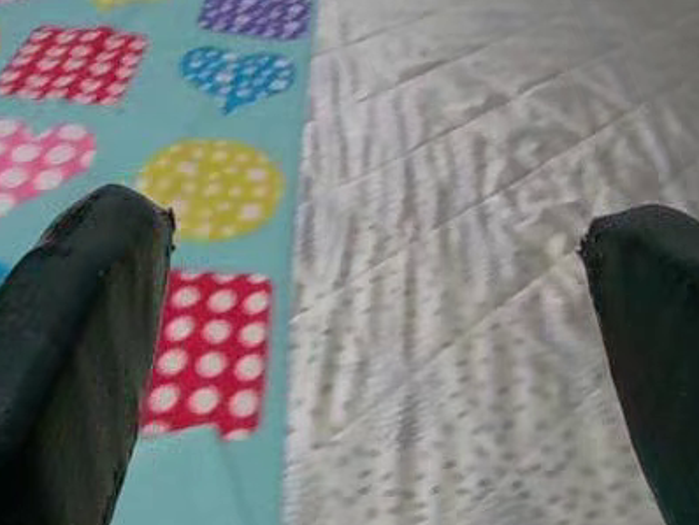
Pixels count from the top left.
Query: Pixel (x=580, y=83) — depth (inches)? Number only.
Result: 33.2
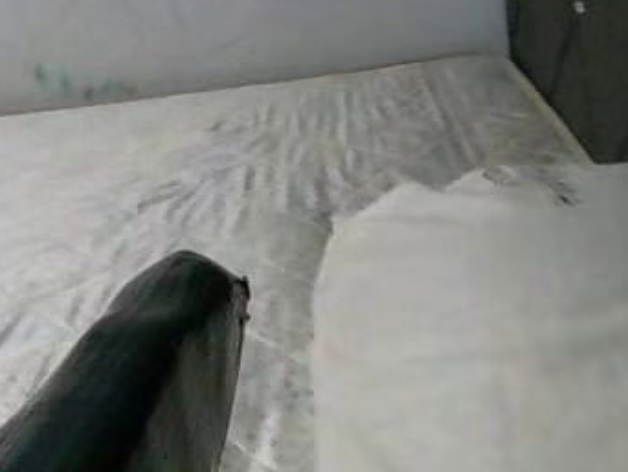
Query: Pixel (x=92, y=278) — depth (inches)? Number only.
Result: 32.4
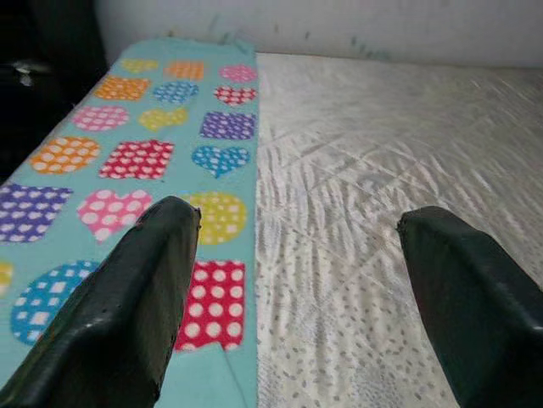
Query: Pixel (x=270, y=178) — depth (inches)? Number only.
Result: 28.1
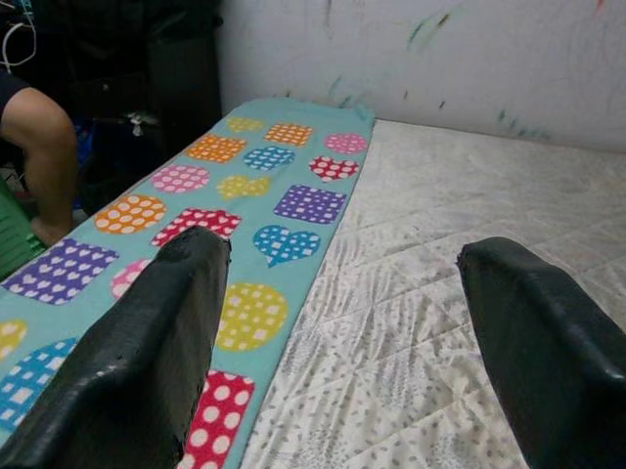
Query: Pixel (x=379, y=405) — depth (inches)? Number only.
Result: 19.2
